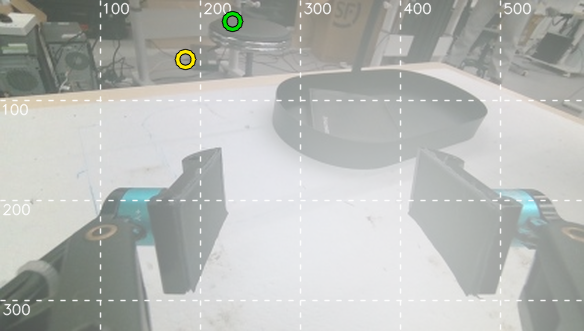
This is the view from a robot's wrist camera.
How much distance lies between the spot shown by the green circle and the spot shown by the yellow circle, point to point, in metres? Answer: 1.134 metres
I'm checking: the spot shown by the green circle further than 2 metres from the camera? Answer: No
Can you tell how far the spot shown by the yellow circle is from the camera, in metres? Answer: 2.155 metres
